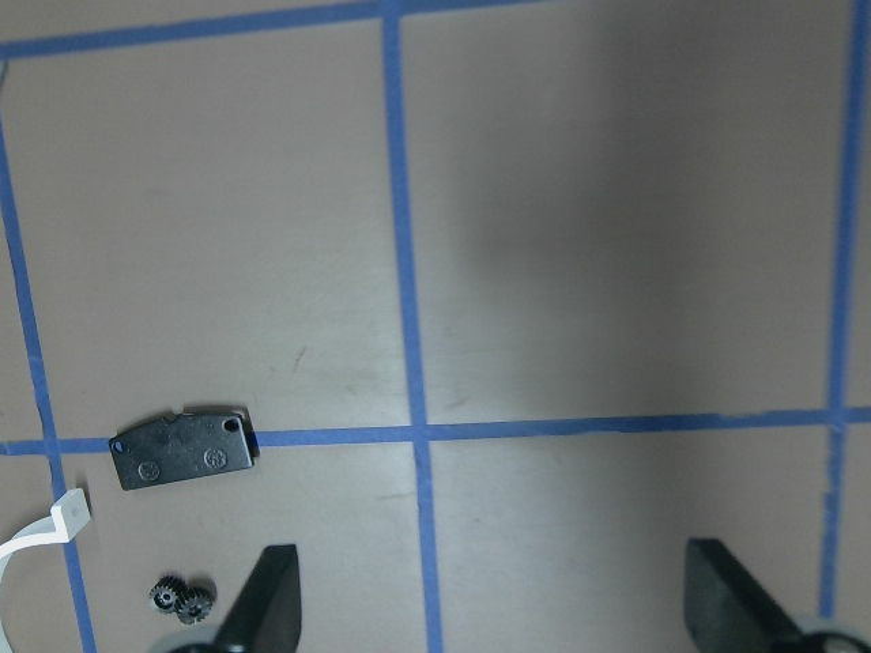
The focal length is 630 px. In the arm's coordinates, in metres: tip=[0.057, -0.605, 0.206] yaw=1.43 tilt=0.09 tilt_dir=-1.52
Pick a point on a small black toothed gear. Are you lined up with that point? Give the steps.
Small black toothed gear: at (165, 595)
Going straight down, the gripper lands at: (493, 377)
Error right in the picture ≈ -0.219 m
Error up in the picture ≈ -0.147 m
Picture right, in the arm's axes = (cos(yaw), sin(yaw)) = (cos(1.43), sin(1.43)) = (0.140, 0.990)
Picture up, in the arm's axes = (-sin(yaw), cos(yaw)) = (-0.990, 0.140)
Move = error right × picture right + error up × picture up = -0.219 × (0.140, 0.990) + (-0.147) × (-0.990, 0.140) = (0.115, -0.237) m
Target = tip + move = (0.057, -0.605) + (0.115, -0.237) = (0.172, -0.842) m
Length of the move = √(0.115² + (-0.237)²) = 0.263 m
Lined up (within 0.02 m)? 0.263 ≥ 0.02, so no
